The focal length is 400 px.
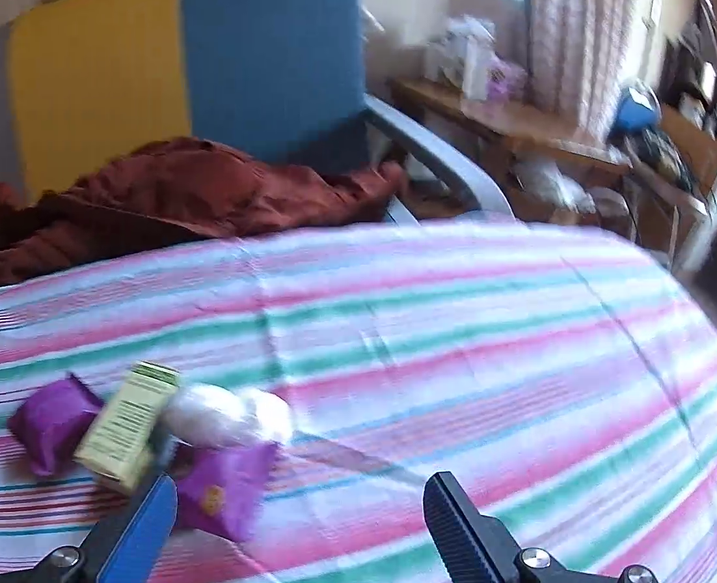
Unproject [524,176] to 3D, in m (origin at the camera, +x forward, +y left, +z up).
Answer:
(0.900, -0.410, 0.294)

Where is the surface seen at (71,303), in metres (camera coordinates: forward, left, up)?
(0.271, 0.236, 0.000)

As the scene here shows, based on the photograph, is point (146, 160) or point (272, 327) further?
point (146, 160)

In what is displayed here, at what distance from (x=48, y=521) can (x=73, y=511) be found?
0.060 ft

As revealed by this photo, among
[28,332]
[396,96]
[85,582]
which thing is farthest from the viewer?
[396,96]

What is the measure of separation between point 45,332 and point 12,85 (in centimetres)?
71.4

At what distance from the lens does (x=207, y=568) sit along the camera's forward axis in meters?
0.148

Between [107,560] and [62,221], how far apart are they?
0.452 metres

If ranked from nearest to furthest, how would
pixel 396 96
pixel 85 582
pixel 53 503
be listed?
1. pixel 85 582
2. pixel 53 503
3. pixel 396 96

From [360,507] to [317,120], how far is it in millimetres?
782

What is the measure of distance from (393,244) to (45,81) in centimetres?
77.7

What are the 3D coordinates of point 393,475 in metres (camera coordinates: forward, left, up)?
(0.203, -0.022, -0.099)

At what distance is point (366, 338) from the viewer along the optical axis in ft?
0.918

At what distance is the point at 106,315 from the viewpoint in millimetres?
266

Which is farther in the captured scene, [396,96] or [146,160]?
[396,96]

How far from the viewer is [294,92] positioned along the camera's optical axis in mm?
757

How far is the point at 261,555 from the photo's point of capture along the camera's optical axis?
0.519ft

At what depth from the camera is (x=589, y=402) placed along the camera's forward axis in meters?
0.260

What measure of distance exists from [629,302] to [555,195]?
1.840 feet

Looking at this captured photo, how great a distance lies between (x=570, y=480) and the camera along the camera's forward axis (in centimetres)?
20.9

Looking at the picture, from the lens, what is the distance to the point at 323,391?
9.49 inches

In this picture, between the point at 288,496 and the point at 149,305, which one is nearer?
the point at 288,496

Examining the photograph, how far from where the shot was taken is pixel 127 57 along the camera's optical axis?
23.59 inches
